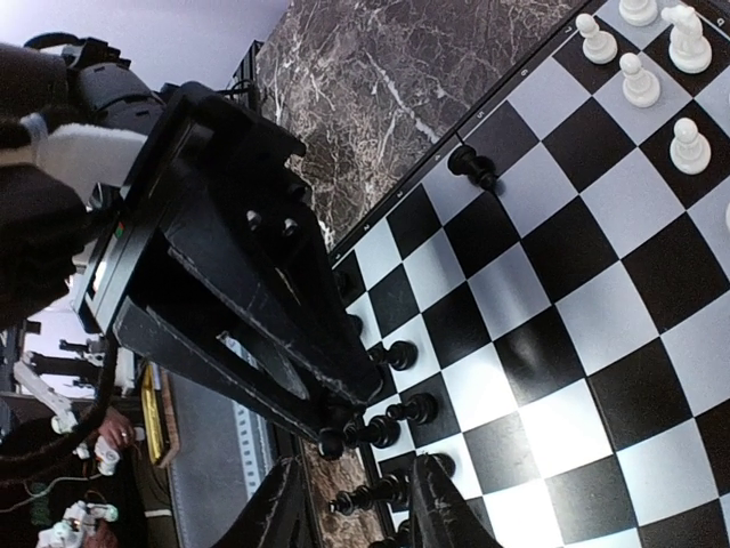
### Distance of the spot at (347, 135) from the lens (mm)?
298 mm

### How far from the spot at (355, 25) is the spot at (556, 193) (mm)?
273 mm

### What is the distance between the camera and the spot at (676, 352) (mm)?
100 mm

### The spot at (162, 488) nearer to the lens than the spot at (683, 207)? (Y/N)
N

### Under 100 mm from the camera, the spot at (556, 193)? (Y/N)
N

### From the viewpoint of this shot, is the spot at (355, 25) under 200 mm away? (Y/N)
N

### Any idea how far the spot at (676, 352) is from the spot at (683, 207) (mm)?
50 mm

